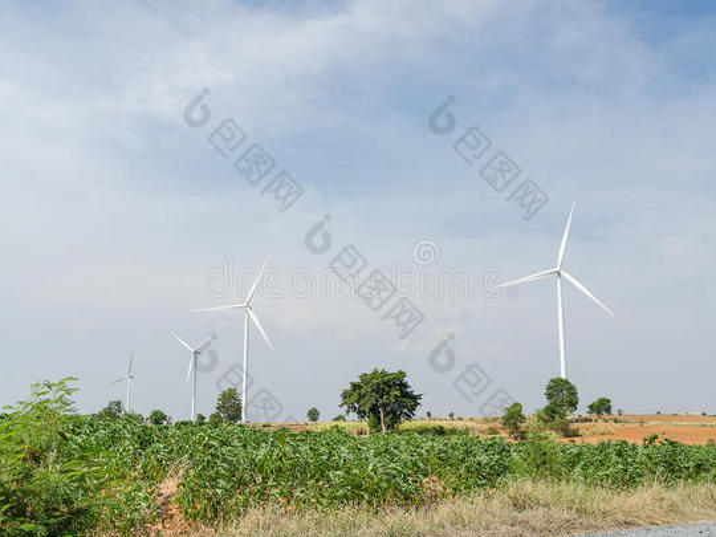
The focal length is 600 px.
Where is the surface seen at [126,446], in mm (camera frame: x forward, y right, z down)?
(12111, -4647, 3581)

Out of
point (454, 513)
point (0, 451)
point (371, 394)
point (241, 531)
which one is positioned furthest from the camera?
point (371, 394)

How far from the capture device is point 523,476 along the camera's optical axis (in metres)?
14.4

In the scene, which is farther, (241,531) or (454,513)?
(454,513)

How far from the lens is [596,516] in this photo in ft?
37.4

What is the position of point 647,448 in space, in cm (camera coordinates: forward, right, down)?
(1867, 901, 562)

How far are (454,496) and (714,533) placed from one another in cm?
516

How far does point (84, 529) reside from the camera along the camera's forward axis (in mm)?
7704

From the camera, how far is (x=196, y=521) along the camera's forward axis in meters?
10.5

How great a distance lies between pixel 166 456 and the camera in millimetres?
11646

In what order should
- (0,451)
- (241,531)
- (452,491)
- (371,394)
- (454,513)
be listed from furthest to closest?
(371,394) → (452,491) → (454,513) → (241,531) → (0,451)

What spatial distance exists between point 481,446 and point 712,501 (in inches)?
213

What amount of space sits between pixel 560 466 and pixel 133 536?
10.2m

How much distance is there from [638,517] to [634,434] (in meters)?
44.4

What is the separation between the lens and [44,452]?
7625 mm

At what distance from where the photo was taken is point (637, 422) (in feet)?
223

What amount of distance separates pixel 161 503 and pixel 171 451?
117 centimetres

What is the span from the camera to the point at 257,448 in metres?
11.8

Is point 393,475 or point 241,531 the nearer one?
point 241,531

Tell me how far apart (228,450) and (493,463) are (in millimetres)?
7205

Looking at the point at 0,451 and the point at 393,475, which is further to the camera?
the point at 393,475

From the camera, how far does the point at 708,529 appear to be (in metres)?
10.8

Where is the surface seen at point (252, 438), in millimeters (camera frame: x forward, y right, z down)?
(12382, -2166, 3501)
